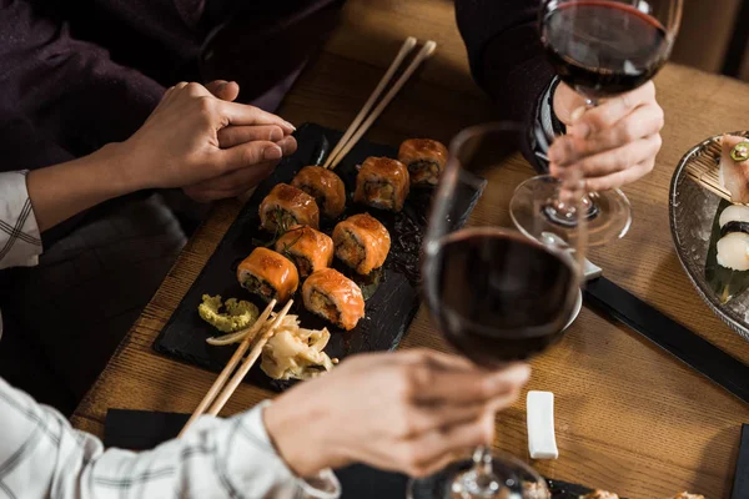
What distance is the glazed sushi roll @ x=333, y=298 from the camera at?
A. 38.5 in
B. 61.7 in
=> A
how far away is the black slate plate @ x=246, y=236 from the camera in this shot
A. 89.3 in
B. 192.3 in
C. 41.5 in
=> C
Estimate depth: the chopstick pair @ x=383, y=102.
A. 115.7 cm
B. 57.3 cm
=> A
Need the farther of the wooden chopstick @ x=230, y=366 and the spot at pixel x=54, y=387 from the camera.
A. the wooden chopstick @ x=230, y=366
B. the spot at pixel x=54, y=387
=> B
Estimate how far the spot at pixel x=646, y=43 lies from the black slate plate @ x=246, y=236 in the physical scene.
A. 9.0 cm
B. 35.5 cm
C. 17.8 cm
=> B
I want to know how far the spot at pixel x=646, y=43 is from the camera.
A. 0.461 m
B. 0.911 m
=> B
